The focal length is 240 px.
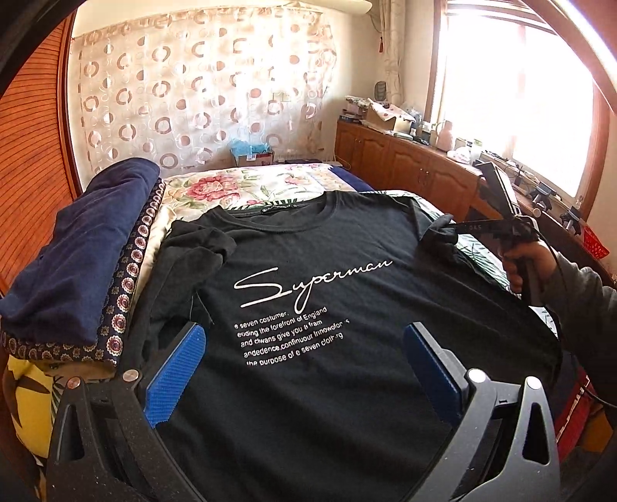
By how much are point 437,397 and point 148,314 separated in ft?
0.66

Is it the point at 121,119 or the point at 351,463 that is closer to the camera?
the point at 351,463

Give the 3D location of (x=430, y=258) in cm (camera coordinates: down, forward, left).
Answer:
(-0.2, 30.5, -18.2)

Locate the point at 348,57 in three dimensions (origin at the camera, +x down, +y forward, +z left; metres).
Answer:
(-1.852, 1.562, -0.420)

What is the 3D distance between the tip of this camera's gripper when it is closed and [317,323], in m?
0.10

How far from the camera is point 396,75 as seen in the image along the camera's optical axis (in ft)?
5.01

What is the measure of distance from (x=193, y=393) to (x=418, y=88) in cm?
230.2

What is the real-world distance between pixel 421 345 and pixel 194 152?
2.04 meters

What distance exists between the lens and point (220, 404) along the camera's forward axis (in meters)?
0.15

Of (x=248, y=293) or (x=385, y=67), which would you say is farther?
(x=385, y=67)

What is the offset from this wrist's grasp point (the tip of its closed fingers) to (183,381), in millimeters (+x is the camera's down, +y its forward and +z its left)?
(18, -46, 51)

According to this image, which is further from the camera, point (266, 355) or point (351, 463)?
point (266, 355)

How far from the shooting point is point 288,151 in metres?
1.96

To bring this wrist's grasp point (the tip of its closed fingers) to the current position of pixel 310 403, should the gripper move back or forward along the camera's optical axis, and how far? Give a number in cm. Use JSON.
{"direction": "forward", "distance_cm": 2.8}

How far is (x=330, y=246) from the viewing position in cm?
31.4

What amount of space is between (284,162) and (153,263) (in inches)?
74.28

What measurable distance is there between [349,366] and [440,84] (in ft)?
7.07

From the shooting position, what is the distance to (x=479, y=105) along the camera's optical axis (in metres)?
1.12

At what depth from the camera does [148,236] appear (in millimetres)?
228

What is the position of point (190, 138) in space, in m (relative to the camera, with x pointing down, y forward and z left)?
(-0.974, 1.571, 0.893)

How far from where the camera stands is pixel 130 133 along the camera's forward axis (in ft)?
4.29

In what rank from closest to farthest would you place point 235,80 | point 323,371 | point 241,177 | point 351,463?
point 351,463
point 323,371
point 241,177
point 235,80

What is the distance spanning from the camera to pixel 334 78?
5.496ft

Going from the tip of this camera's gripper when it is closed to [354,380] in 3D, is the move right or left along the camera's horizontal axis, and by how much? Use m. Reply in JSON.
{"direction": "right", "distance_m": 0.043}

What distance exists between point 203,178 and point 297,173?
52.3cm

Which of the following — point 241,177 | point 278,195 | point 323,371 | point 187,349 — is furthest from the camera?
point 241,177

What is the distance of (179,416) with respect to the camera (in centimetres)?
12.8
